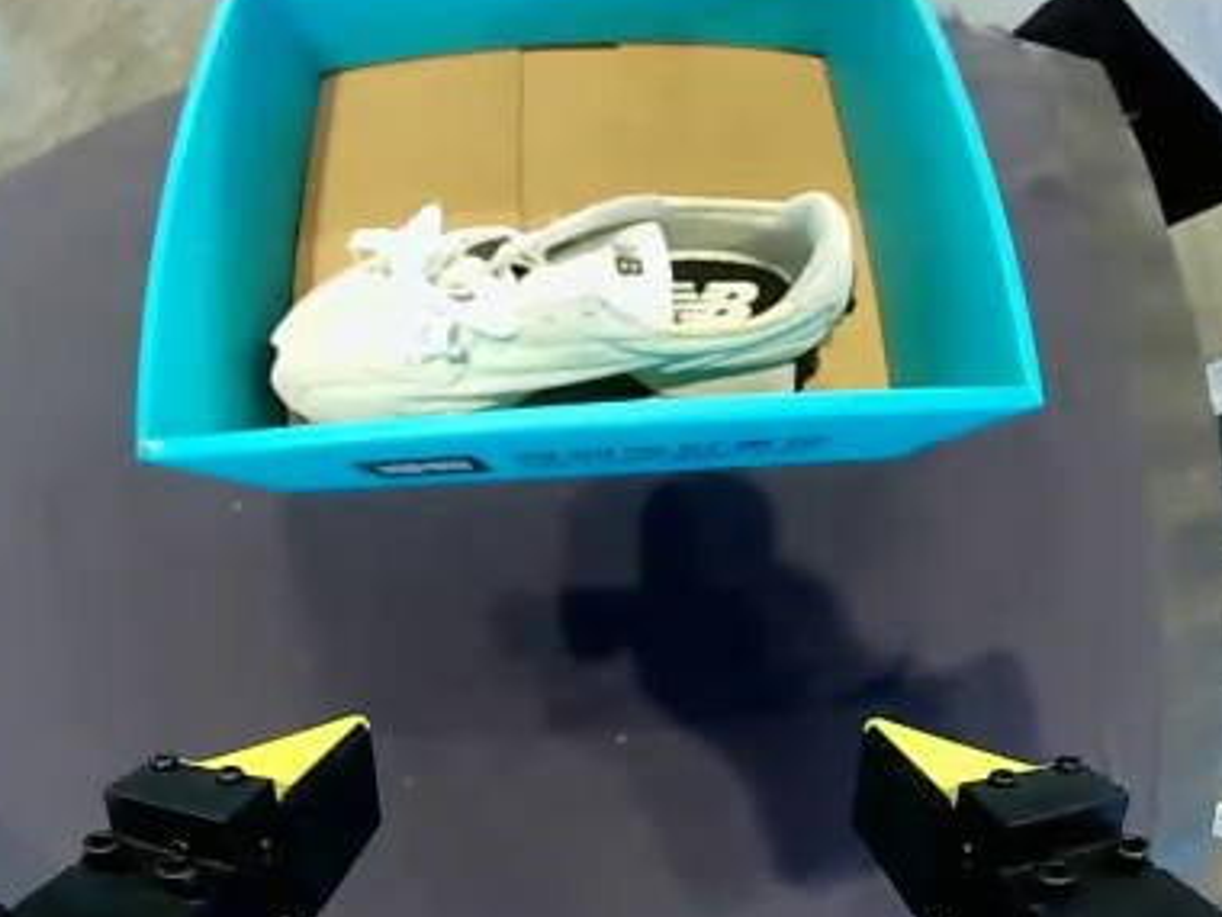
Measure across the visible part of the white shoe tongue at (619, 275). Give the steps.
Actual size ≈ 6.0 cm
Edges: (529, 281), (670, 272)
Size in the image = √((670 − 529)² + (281 − 272)²) = 141 px
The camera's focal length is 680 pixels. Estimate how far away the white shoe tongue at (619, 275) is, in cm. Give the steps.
Depth = focal length × actual size ÷ size in the image = 680 × 6.0 ÷ 141 = 28.9 cm
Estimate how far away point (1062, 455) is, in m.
0.378
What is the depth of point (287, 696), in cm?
35.1
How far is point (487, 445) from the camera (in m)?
0.258
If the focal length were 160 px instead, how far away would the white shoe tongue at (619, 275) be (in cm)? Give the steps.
Depth = focal length × actual size ÷ size in the image = 160 × 6.0 ÷ 141 = 6.8 cm
